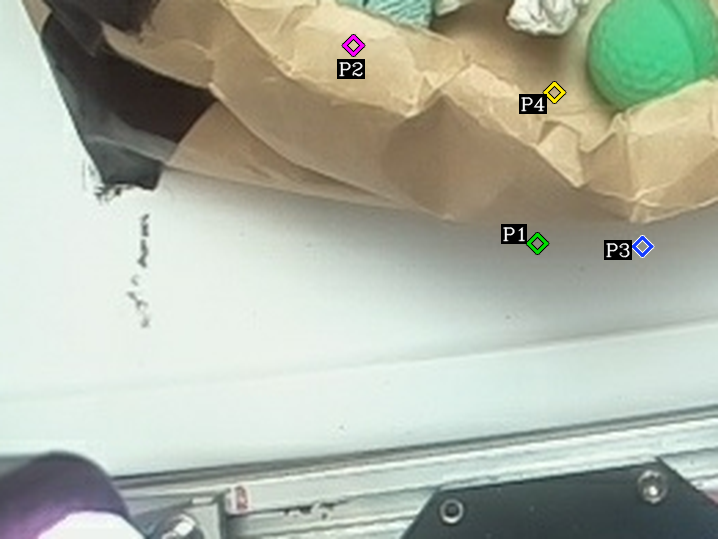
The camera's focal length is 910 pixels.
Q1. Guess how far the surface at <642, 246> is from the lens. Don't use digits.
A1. three hundred millimetres

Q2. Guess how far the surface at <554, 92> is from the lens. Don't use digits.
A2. two hundred eighty-six millimetres

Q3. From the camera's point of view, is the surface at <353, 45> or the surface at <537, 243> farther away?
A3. the surface at <537, 243>

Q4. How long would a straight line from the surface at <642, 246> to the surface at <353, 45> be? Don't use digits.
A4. one hundred forty-seven millimetres

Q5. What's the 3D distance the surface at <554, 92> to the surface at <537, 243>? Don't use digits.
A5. fifty-two millimetres

